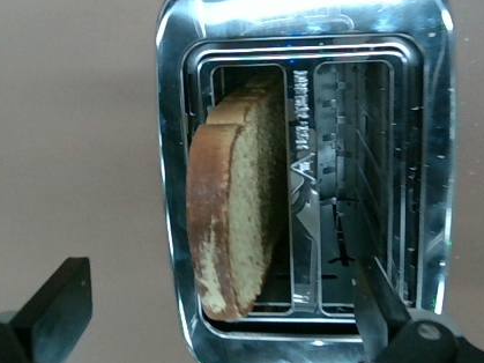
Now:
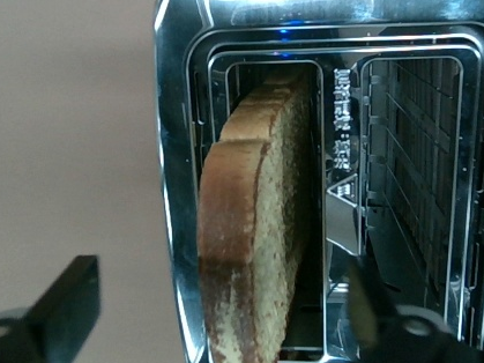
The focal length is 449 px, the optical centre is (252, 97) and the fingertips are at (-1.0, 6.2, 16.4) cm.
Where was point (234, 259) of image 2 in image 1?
[214, 208]
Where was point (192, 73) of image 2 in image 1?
[185, 74]
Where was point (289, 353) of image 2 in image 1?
[264, 307]
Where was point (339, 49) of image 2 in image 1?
[298, 55]
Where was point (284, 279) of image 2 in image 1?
[260, 244]
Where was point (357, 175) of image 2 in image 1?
[315, 154]
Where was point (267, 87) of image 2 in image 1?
[247, 88]
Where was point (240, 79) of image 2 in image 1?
[225, 81]
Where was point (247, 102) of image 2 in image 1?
[229, 98]
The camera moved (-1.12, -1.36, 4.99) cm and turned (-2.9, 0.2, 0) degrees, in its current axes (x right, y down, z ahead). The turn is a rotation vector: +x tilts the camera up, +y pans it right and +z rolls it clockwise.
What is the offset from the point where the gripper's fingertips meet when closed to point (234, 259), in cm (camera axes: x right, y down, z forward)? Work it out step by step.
Same point in image 1: (214, 208)
Lens distortion: small
Corrected for the turn = (214, 208) rotated by (2.9, -0.2, 0) degrees = (213, 184)
Shift in y = 184 - 259 = -75 px
Pixels from centre = 184 - 97 = 87 px
Depth = (focal length * move down - pixels from centre * move ahead) / shift = (449 * (-1.36) - 87 * 4.99) / (-75) = (-610.64 - 434.13) / (-75) = -1044.77 / (-75) = 13.9 cm
Right of the camera = (x - centre x) * depth / focal length = (234 - 252) * 13.9 / 449 = -0.6 cm
Down from the camera = (y - centre y) * depth / focal length = (259 - 97) * 13.9 / 449 = 5.0 cm
Offset = (right, down, depth) - fingertips = (-0.6, 5.0, 13.9) - (-1.0, 6.2, 16.4) = (0.4, -1.2, -2.5) cm
Would closing now pinch that exact spot? maybe
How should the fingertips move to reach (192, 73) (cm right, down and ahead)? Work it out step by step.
Same point in image 1: (185, 74)
Lens distortion: small
Corrected for the turn = (185, 74) rotated by (2.9, -0.2, 0) degrees = (183, 51)
Shift in y = 51 - 73 = -22 px
Pixels from centre = 51 - 97 = -46 px
Depth = (focal length * move down - pixels from centre * move ahead) / shift = (449 * (-1.36) - (-46) * 4.99) / (-22) = (-610.64 - (-229.54)) / (-22) = -381.1 / (-22) = 17.3 cm
Right of the camera = (x - centre x) * depth / focal length = (192 - 252) * 17.3 / 449 = -2.3 cm
Down from the camera = (y - centre y) * depth / focal length = (73 - 97) * 17.3 / 449 = -0.9 cm
Offset = (right, down, depth) - fingertips = (-2.3, -0.9, 17.3) - (-1.0, 6.2, 16.4) = (-1.3, -7.1, 0.9) cm
Would closing now pinch that exact spot? no
